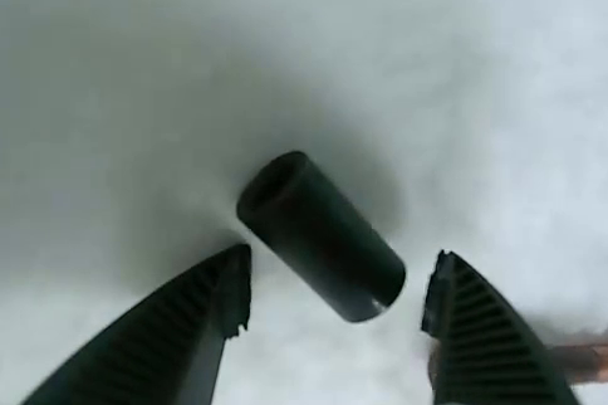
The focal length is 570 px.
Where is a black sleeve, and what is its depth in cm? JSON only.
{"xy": [320, 234], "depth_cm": 12.4}
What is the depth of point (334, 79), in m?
0.130
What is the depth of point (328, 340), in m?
0.151
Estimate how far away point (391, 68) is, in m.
0.134
